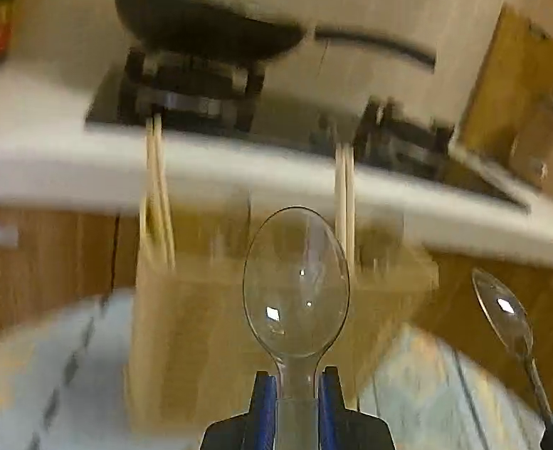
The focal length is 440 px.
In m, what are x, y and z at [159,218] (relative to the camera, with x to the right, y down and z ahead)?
(-0.065, -0.004, 0.239)

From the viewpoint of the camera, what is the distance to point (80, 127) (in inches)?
17.10

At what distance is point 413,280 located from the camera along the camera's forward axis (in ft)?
0.88

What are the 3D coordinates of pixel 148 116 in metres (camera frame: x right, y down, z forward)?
(-0.158, -0.136, 0.514)

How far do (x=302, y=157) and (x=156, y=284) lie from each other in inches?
14.01

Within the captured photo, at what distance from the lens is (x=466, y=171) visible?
80.7 cm

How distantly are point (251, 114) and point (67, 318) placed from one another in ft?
1.40

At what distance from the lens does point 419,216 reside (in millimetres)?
517

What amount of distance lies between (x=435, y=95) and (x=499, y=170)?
0.900ft

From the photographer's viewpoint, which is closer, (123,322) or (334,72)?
(123,322)

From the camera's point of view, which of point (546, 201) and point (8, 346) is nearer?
point (8, 346)

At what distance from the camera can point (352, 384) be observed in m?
0.32

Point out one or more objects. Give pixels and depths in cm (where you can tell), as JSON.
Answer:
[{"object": "clear plastic spoon", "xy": [296, 289]}, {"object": "black wok", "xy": [207, 26], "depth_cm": 53.5}, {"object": "beige slatted utensil basket", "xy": [193, 347], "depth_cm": 23.8}]

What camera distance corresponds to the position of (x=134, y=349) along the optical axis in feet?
0.81

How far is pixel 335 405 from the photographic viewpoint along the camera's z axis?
0.10 meters

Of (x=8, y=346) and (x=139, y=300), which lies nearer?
(x=139, y=300)

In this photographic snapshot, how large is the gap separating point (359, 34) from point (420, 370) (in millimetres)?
440

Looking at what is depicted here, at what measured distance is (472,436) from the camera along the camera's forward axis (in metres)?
0.34
